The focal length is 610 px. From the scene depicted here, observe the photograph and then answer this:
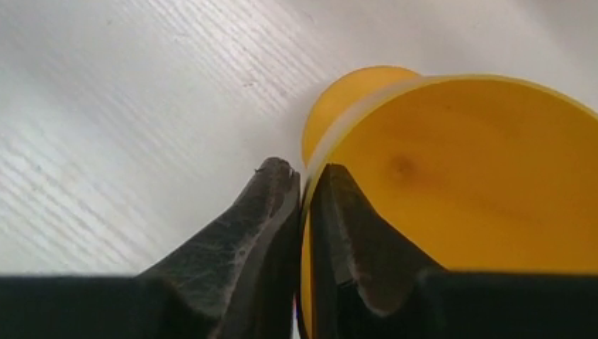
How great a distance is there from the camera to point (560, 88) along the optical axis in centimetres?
35.6

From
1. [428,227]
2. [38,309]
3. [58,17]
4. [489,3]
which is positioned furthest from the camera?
[489,3]

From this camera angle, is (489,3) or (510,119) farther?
(489,3)

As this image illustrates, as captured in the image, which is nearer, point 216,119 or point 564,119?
point 564,119

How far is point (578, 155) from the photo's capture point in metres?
0.135

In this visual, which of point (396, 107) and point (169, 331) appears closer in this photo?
point (169, 331)

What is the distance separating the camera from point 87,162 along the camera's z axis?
12.56 inches

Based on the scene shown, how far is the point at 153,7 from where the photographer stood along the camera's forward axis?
31.7 cm

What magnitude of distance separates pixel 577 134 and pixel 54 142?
0.262 metres

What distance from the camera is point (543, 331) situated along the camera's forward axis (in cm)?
3.3

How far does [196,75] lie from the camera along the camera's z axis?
324mm

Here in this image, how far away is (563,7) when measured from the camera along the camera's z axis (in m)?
0.352

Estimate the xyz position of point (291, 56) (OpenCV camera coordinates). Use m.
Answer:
(-0.004, -0.062, 0.330)

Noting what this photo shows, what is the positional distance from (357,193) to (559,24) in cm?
28.7

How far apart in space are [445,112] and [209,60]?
202 mm

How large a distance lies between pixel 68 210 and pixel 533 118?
25.4cm

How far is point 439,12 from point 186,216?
0.181 metres

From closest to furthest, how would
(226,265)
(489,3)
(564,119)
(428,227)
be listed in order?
(226,265)
(564,119)
(428,227)
(489,3)

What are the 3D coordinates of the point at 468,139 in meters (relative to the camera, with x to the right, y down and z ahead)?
(0.043, -0.008, 0.153)

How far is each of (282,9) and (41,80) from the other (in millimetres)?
130

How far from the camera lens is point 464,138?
15.3cm

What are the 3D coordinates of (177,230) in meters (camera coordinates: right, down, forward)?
(-0.063, 0.031, 0.329)

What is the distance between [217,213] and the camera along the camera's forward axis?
0.331 metres
